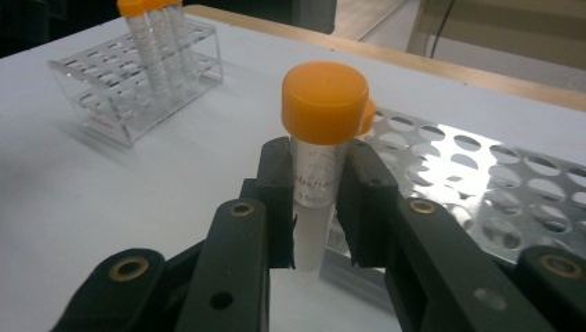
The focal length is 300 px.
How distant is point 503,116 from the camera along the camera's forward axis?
0.358 meters

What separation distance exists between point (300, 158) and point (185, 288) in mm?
41

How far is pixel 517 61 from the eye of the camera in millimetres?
1893

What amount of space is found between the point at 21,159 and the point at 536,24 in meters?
1.646

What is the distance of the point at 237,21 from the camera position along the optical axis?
0.616m

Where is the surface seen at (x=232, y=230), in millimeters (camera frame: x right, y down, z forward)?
(-13, 14, 65)

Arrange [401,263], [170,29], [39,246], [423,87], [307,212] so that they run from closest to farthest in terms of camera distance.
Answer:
[401,263] < [307,212] < [39,246] < [170,29] < [423,87]

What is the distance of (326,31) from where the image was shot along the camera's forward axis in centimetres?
200.3

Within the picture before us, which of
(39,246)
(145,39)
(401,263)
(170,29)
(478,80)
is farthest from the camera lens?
(478,80)

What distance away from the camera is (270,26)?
0.599 metres

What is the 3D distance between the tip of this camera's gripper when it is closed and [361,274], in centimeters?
13.4

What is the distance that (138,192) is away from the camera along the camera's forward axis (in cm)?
26.8

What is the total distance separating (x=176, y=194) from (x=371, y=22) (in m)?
2.627

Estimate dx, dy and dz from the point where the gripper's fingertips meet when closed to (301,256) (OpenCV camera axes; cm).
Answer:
(-0.5, 2.8, 0.2)

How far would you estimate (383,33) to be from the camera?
230.9cm

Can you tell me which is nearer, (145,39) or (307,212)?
(307,212)

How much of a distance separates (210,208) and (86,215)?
103 millimetres

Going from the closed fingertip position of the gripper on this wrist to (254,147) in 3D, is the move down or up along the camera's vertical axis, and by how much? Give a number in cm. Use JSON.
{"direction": "up", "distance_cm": 2.6}

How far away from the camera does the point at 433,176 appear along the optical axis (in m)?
0.184

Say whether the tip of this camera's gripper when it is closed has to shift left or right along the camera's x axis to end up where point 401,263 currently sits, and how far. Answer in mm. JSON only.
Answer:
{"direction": "right", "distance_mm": 18}

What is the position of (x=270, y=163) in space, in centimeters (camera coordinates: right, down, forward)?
(-0.6, -0.1, 8.6)

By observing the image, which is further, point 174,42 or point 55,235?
point 174,42

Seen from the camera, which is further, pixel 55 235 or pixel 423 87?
pixel 423 87

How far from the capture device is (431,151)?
0.659 ft

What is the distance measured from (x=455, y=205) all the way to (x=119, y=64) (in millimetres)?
315

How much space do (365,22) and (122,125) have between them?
2578 mm

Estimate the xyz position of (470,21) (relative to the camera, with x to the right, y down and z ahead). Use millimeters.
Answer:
(782, -634, 1310)
